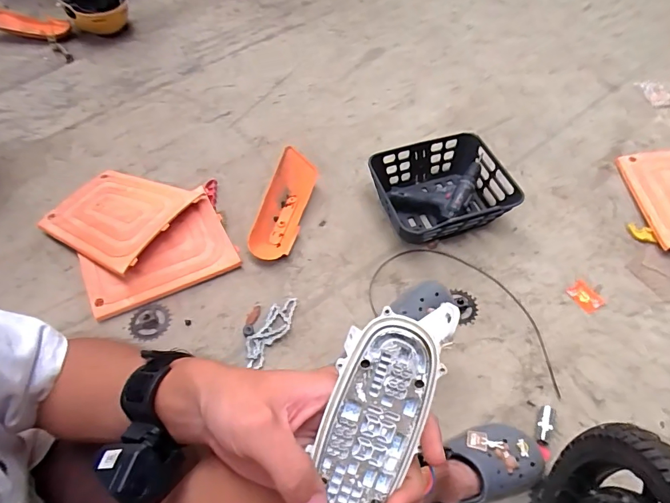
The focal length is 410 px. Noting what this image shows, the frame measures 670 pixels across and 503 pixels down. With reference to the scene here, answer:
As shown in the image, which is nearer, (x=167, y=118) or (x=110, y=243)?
(x=110, y=243)

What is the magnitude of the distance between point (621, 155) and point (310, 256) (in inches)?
37.19

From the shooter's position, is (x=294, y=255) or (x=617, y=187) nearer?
(x=294, y=255)

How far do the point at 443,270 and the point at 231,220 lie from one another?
540 mm

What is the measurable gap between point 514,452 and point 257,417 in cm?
67.0

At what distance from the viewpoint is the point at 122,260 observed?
0.93 metres

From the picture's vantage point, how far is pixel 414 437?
225 millimetres

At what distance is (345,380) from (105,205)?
3.387ft

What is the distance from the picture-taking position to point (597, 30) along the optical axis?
5.156 ft

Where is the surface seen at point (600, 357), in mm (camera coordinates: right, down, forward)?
(565, 225, 874)

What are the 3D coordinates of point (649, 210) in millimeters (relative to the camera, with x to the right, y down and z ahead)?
(823, -109, 1069)

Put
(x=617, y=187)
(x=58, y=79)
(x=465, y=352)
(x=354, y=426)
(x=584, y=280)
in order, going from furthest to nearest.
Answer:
(x=58, y=79) > (x=617, y=187) > (x=584, y=280) > (x=465, y=352) > (x=354, y=426)

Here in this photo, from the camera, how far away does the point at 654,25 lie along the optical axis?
1.59 m

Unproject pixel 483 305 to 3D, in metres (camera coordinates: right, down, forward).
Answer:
(0.341, 0.124, 0.946)

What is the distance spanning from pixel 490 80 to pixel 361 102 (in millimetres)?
448

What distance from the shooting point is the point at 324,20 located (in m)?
1.58

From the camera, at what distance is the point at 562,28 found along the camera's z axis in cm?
161.2

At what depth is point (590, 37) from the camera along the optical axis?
1555mm

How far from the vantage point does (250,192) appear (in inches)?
43.83

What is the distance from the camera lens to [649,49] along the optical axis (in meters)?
1.49

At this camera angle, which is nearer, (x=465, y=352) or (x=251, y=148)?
(x=465, y=352)

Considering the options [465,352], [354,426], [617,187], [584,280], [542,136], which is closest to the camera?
[354,426]

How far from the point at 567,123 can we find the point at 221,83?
3.677ft
